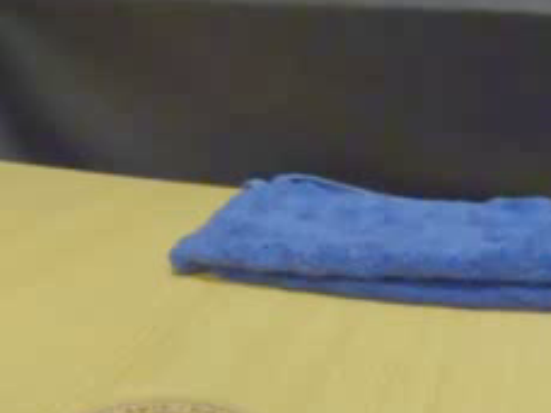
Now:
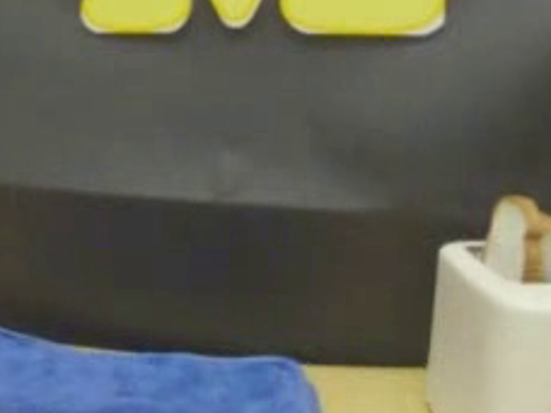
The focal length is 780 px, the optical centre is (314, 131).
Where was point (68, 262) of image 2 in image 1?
[396, 99]
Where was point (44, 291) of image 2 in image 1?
[362, 135]
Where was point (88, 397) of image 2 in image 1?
[448, 243]
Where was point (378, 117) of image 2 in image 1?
out of view
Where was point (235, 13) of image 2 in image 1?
out of view
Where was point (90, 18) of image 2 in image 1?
out of view
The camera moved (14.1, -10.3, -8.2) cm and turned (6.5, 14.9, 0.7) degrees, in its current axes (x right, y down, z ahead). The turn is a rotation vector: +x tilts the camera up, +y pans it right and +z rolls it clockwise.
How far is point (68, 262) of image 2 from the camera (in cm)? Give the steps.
In image 1: (396, 99)
Lens distortion: too large to triangulate
Estimated depth ~ 73.9 cm
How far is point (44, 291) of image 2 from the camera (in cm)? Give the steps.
In image 1: (362, 135)
Lens distortion: too large to triangulate
Estimated depth ~ 74.7 cm
